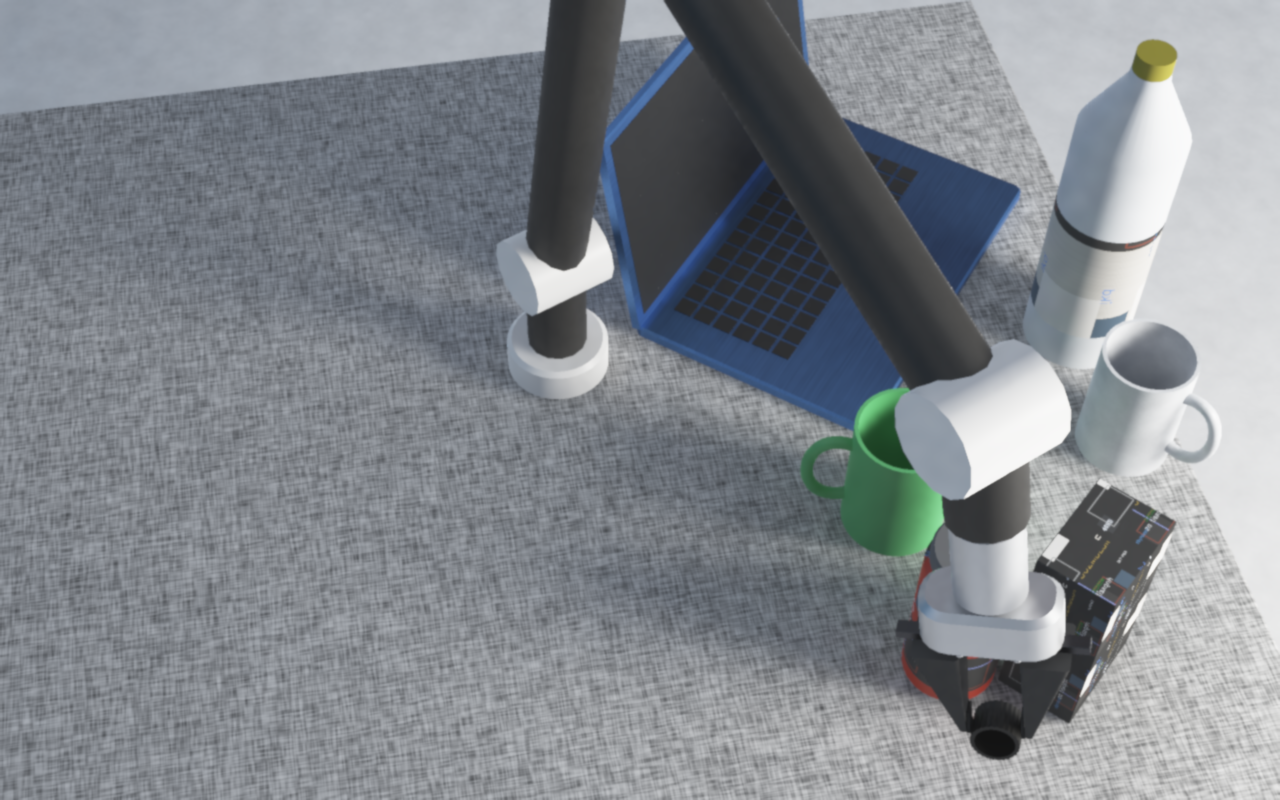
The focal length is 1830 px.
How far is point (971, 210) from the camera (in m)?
1.662
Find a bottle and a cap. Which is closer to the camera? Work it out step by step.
Bottle: pixel (1108, 210), depth ≈ 141.7 cm
Cap: pixel (996, 730), depth ≈ 116.7 cm
Depths: 116.7 < 141.7
Answer: cap
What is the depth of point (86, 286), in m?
1.607
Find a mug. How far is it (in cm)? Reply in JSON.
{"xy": [877, 488], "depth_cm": 138.0}
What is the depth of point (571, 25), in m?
1.187
